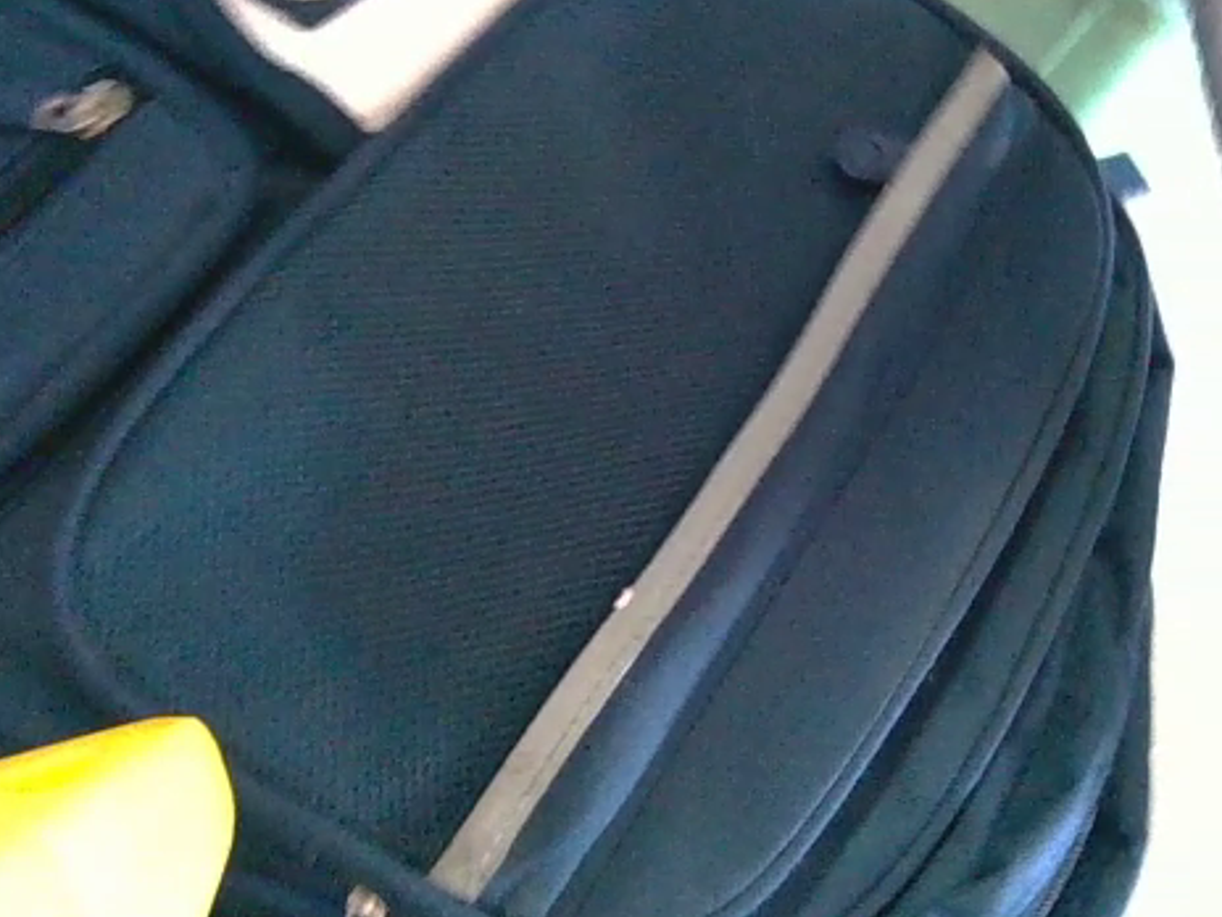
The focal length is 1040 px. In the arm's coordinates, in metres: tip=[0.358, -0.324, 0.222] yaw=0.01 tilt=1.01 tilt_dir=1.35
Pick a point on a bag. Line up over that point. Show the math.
Bag: at (617, 478)
Spot straight below the gripper: (539, 870)
Offset right in the image ≈ 0.008 m
Offset up in the image ≈ 0.072 m
Image right, in the arm's axes = (cos(yaw), sin(yaw)) = (cos(0.01), sin(0.01)) = (1.000, 0.010)
Image up, in the arm's axes = (-sin(yaw), cos(yaw)) = (-0.010, 1.000)
Move = offset right · image right + offset up · image up = 0.008 · (1.000, 0.010) + 0.072 · (-0.010, 1.000) = (0.007, 0.072) m
Goal = tip + move = (0.358, -0.324) + (0.007, 0.072) = (0.365, -0.252) m
Length of the move = √(0.007² + 0.072²) = 0.072 m
Lined up before moving (within 0.02 m)? 0.072 ≥ 0.02, so no
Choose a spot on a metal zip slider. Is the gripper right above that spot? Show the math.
Metal zip slider: at (85, 111)
Spot straight below the gripper: (539, 870)
Offset right in the image ≈ -0.111 m
Offset up in the image ≈ 0.146 m
Image right, in the arm's axes = (cos(yaw), sin(yaw)) = (cos(0.01), sin(0.01)) = (1.000, 0.010)
Image up, in the arm's axes = (-sin(yaw), cos(yaw)) = (-0.010, 1.000)
Move = offset right · image right + offset up · image up = -0.111 · (1.000, 0.010) + 0.146 · (-0.010, 1.000) = (-0.112, 0.145) m
Goal = tip + move = (0.358, -0.324) + (-0.112, 0.145) = (0.246, -0.179) m
Length of the move = √((-0.112)² + 0.145²) = 0.183 m
Lined up (within 0.02 m)? 0.183 ≥ 0.02, so no
